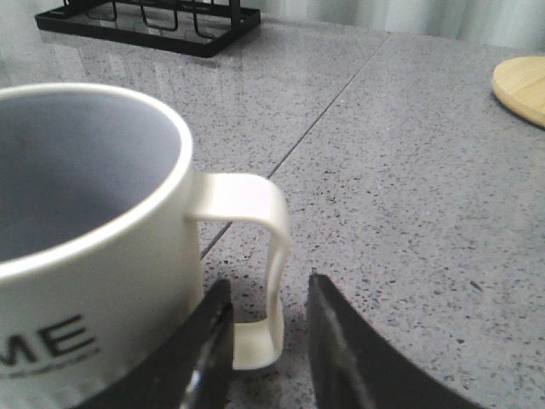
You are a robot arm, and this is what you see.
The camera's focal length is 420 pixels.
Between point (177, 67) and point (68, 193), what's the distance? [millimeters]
About 279 mm apart.
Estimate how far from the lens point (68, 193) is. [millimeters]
I'd estimate 141 mm.
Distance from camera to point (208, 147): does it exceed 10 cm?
yes
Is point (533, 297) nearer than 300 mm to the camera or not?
yes
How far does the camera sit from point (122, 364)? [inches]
Close to 3.9 in.
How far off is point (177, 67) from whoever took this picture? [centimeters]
39.3 cm.
